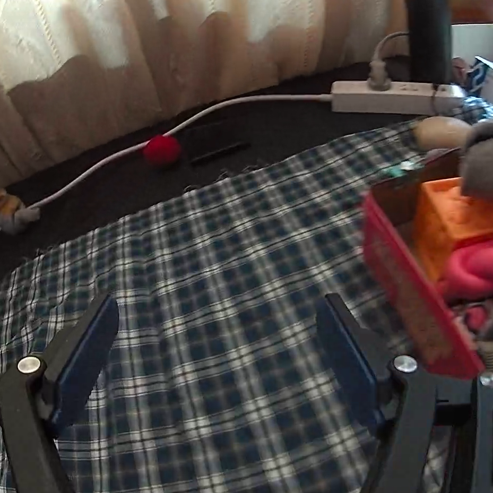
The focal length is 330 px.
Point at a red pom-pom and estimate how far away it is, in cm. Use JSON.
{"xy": [162, 153], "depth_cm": 38.7}
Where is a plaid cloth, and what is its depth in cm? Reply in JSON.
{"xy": [218, 425], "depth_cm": 16.6}
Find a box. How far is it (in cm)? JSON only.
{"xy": [392, 198], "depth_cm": 20.9}
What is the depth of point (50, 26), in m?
0.375
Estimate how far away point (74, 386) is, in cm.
7.0
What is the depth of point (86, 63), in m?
0.427
